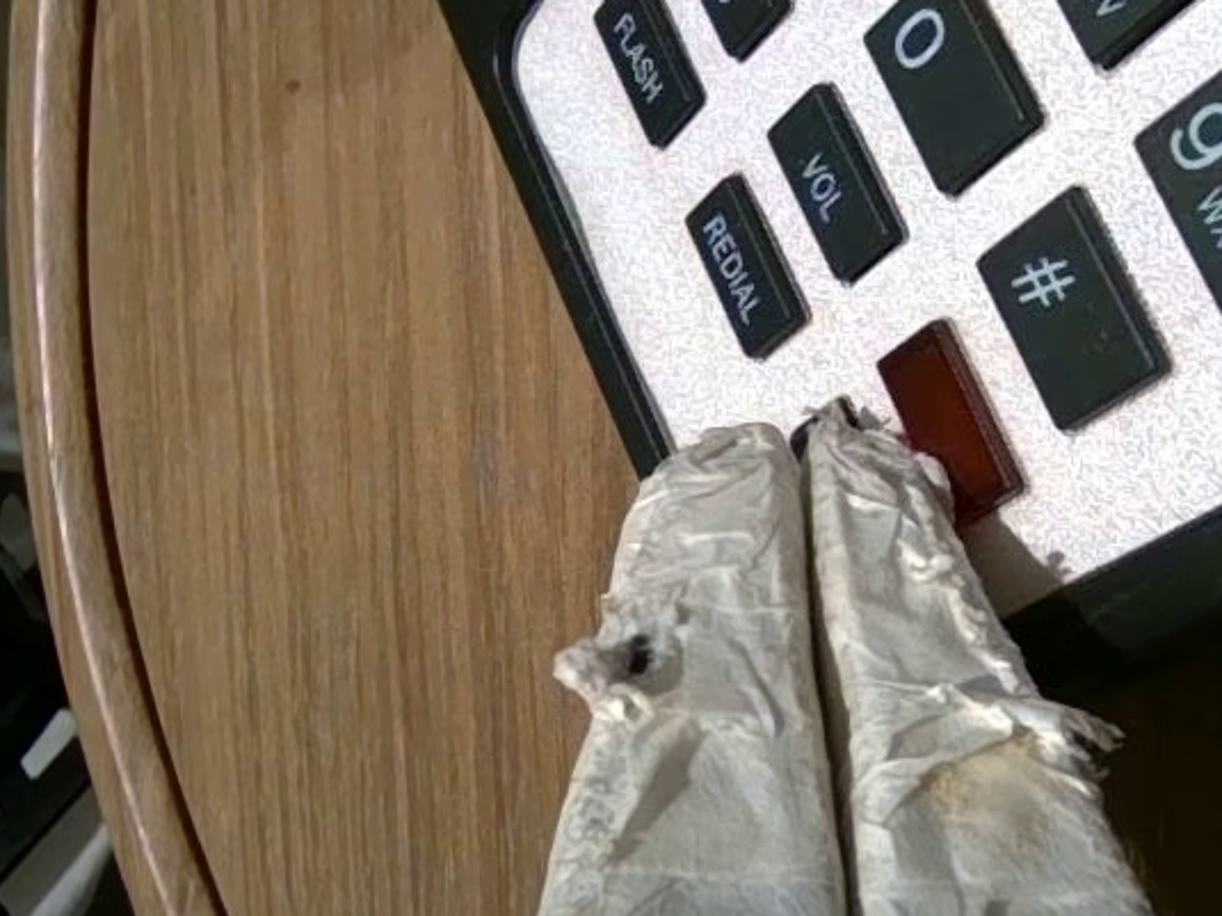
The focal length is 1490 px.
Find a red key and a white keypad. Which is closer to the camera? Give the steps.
Red key: at (951, 421), depth ≈ 11.5 cm
White keypad: at (1211, 7), depth ≈ 9.4 cm
Comparison: 9.4 < 11.5
Closer: white keypad
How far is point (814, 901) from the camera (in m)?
0.080
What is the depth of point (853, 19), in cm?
11.6
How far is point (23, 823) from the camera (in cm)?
52.9
